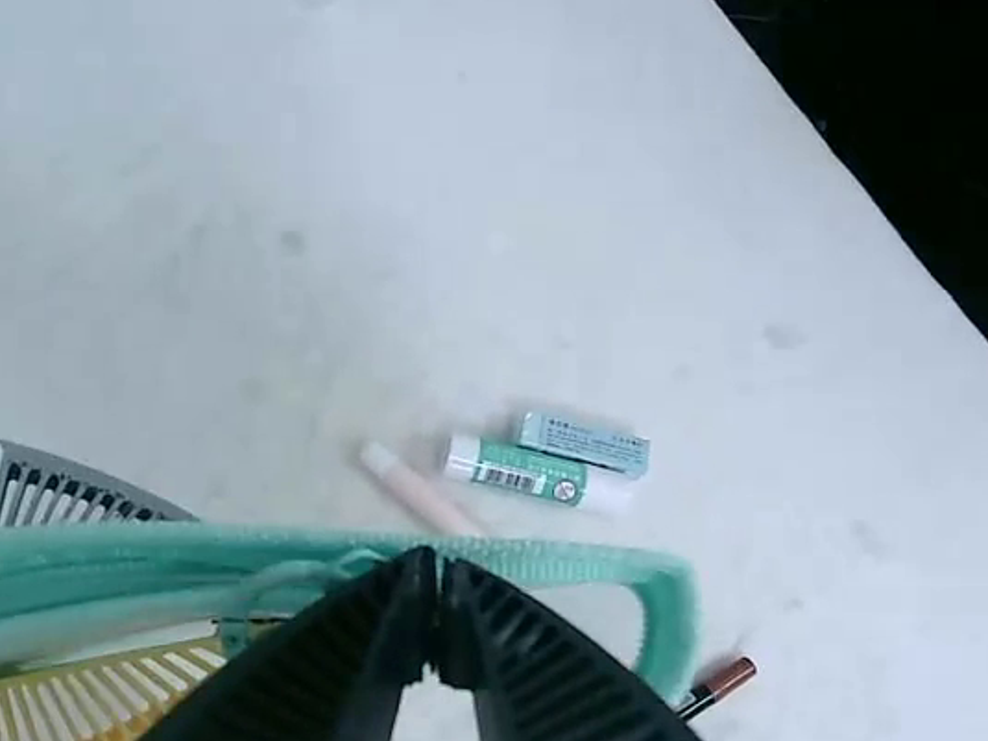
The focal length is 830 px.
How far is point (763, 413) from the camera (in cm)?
38.4
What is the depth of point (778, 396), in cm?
38.7
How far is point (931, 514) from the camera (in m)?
0.390
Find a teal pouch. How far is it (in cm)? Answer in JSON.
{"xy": [37, 594], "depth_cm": 14.5}
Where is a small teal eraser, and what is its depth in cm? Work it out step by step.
Position in the image: (545, 433)
Opposite edges: (522, 425), (648, 461)
Size in pixels = √((648 − 522)² + (461 − 425)²) = 131 px
Physical size ≈ 5.8 cm
Depth = focal length × physical size ÷ size in pixels = 830 × 5.8 ÷ 131 = 36.7 cm
